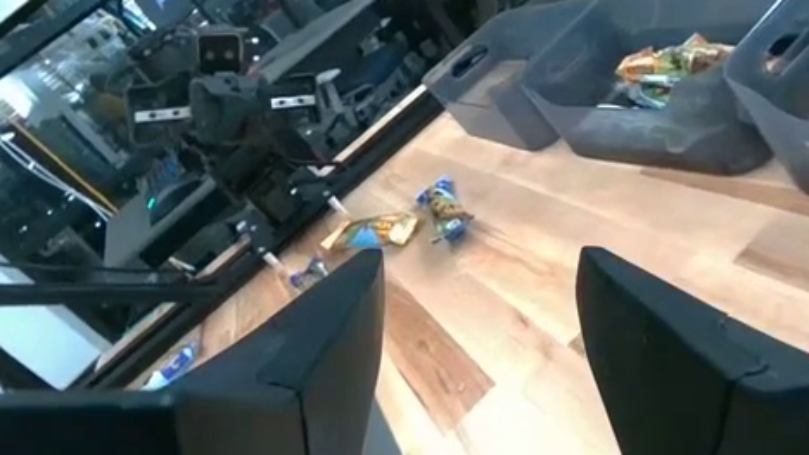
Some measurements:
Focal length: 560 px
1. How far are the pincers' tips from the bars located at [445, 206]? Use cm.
From the end effector fingertips to the bars located at [445, 206] it is 40.4 centimeters.
